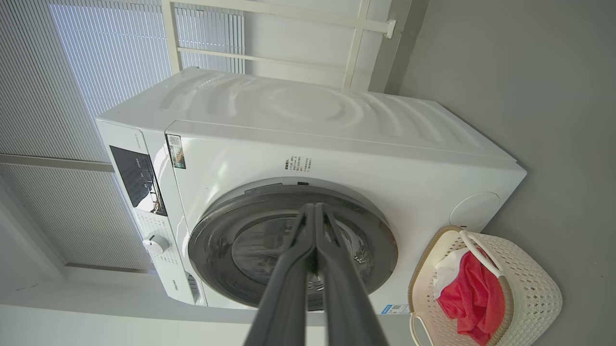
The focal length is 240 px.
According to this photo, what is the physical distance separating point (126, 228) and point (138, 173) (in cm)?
160.2

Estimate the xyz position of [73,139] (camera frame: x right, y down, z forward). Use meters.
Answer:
(-1.364, -0.328, 1.352)

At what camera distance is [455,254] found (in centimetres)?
57.2

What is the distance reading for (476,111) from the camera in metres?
0.671

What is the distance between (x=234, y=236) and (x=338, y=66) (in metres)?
1.132

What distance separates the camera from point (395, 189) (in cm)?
48.8

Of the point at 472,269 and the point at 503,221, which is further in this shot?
the point at 503,221

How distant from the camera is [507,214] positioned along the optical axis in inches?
21.45

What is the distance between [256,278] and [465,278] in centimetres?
50.6

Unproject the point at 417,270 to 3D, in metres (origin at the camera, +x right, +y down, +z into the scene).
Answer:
(0.294, 0.201, 0.624)

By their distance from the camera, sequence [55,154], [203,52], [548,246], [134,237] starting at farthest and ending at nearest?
[134,237] → [55,154] → [203,52] → [548,246]

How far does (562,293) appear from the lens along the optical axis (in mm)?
405

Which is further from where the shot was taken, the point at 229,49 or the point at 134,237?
the point at 134,237

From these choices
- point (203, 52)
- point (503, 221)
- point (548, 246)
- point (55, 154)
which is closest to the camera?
point (548, 246)

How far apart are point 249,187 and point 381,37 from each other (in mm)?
1202

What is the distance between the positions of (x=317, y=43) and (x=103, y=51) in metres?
1.063

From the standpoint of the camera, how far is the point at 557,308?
0.371 m

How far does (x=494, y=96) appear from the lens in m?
0.613

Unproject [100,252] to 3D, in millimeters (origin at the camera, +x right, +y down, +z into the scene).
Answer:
(-1614, 456, 1838)

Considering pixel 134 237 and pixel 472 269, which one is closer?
pixel 472 269

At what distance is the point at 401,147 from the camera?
1.567 feet

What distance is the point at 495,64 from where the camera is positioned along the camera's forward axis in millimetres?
609

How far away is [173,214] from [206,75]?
0.438m
